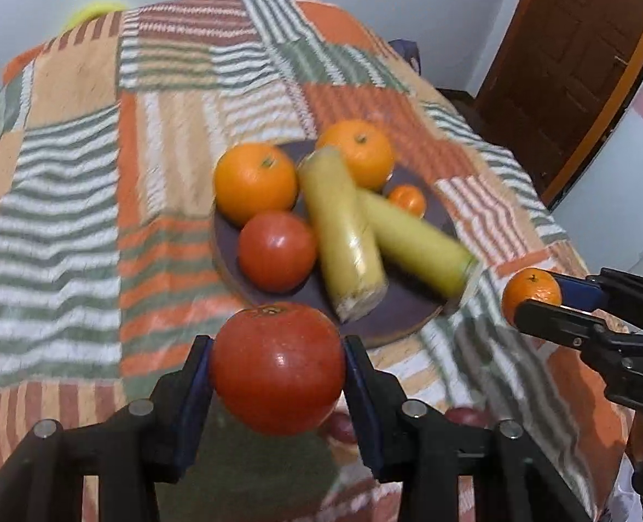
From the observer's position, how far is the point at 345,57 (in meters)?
0.43

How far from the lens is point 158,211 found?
0.738ft

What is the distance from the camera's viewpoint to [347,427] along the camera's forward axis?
168 millimetres

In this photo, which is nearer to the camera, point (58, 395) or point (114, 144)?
point (58, 395)

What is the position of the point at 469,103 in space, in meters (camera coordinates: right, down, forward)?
(1.040, -1.057, 1.968)

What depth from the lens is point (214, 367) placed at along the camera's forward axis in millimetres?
98

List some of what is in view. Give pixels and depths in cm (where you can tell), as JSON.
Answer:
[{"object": "red tomato", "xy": [277, 369], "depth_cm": 9.0}, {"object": "wooden door", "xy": [574, 32]}, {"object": "striped patchwork cloth", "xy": [59, 212], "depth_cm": 22.3}, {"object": "dark plate", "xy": [394, 321], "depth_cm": 21.6}]

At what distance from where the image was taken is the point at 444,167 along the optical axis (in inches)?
13.26

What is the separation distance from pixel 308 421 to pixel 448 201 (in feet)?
0.88

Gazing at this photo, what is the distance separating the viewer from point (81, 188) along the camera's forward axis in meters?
0.24

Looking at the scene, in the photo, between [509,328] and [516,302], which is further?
[509,328]

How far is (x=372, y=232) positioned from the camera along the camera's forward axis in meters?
0.21

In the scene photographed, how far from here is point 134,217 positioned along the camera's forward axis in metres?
0.23

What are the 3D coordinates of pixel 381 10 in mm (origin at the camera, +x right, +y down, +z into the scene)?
(313, -1127, 1204)

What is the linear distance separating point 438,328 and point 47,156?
381 millimetres

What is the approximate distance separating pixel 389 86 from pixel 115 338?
0.44 metres

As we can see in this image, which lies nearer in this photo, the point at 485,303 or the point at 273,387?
the point at 273,387

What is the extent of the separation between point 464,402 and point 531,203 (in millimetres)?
307
